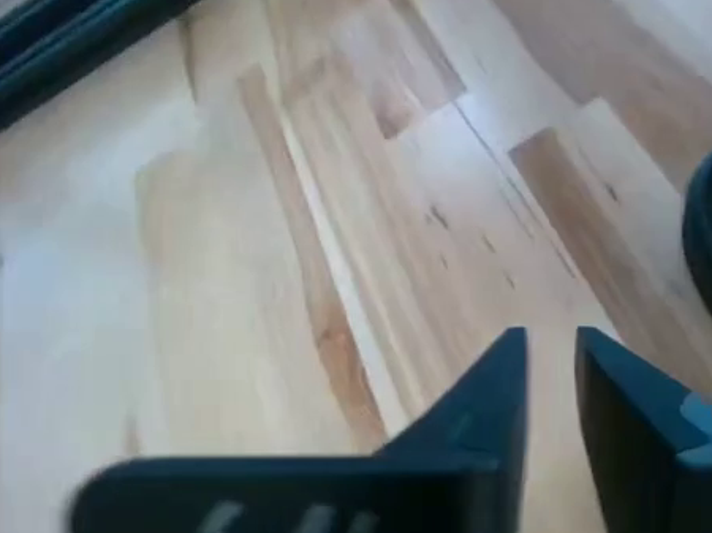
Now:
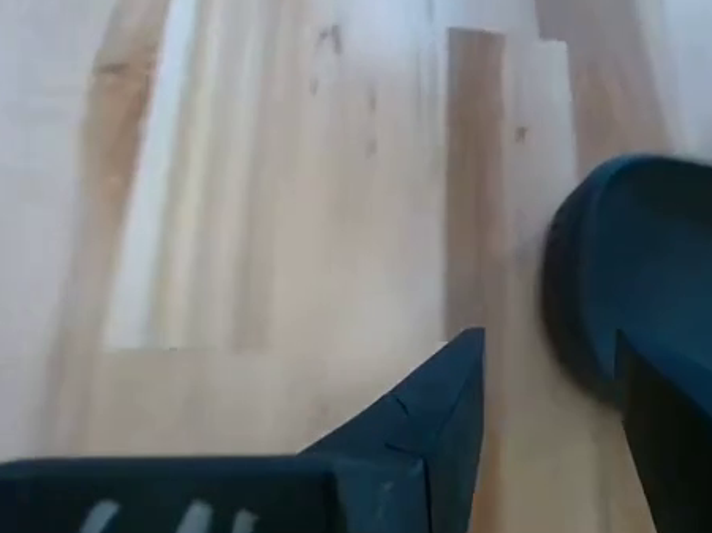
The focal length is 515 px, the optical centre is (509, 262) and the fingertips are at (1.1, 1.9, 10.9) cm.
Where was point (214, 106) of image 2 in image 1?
[393, 320]
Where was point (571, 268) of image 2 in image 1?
out of view
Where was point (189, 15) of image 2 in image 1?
[344, 266]
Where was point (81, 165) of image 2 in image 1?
[341, 411]
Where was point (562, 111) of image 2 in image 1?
[632, 152]
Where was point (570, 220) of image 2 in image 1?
[696, 236]
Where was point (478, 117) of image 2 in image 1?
[570, 201]
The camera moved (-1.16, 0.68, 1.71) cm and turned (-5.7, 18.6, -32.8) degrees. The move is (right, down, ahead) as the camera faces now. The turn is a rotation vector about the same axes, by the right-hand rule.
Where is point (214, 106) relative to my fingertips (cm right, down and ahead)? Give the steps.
In image 1: (393, 320)
Lens distortion: small
With the camera's turn undone = (393, 320) rotated by (5.7, -18.6, 32.8) degrees = (205, 142)
Shift in y = 142 - 106 = 36 px
Pixels from centre = 142 - 262 = -120 px
Depth = (focal length * move down - pixels from centre * move ahead) / shift = (515 * 0.68 - (-120) * 1.71) / 36 = (350.2 - (-205.2)) / 36 = 555.4 / 36 = 15.4 cm
Right of the camera = (x - centre x) * depth / focal length = (214 - 509) * 15.4 / 515 = -8.8 cm
Down from the camera = (y - centre y) * depth / focal length = (106 - 262) * 15.4 / 515 = -4.7 cm
Offset = (right, down, depth) - fingertips = (-8.8, -4.7, 15.4) - (1.1, 1.9, 10.9) = (-9.9, -6.6, 4.5) cm
Would the fingertips close on that exact spot? no
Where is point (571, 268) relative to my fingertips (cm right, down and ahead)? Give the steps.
In image 1: out of view, so can't triangulate
Depth: about 15.1 cm
Right of the camera = (x - centre x) * depth / focal length = (571 - 509) * 15.1 / 515 = 1.8 cm
Down from the camera = (y - centre y) * depth / focal length = (268 - 262) * 15.1 / 515 = 0.2 cm
Offset = (right, down, depth) - fingertips = (1.8, 0.2, 15.1) - (1.1, 1.9, 10.9) = (0.7, -1.7, 4.2) cm
Would the fingertips close on that exact spot? no
